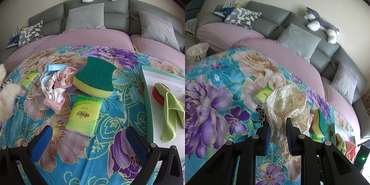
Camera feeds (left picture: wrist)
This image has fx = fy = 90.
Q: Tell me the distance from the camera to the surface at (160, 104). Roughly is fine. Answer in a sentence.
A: From the viewpoint of this photo, the surface at (160, 104) is 15cm away.
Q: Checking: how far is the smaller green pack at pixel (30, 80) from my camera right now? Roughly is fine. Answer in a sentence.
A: Along the camera's viewing axis, the smaller green pack at pixel (30, 80) is 21cm out.
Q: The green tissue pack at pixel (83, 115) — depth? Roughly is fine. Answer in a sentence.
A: Looking through the camera, the green tissue pack at pixel (83, 115) is about 13cm away.
